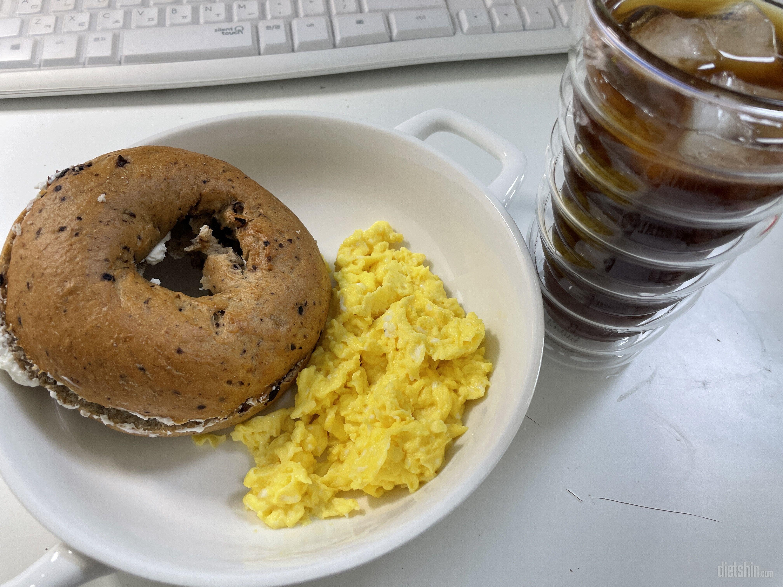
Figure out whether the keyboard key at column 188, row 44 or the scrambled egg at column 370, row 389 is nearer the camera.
the scrambled egg
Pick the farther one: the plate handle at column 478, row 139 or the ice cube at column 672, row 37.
the plate handle
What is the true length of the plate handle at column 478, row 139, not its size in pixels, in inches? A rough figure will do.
approx. 2 in
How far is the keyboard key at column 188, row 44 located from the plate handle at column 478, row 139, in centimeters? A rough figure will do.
approx. 17 cm
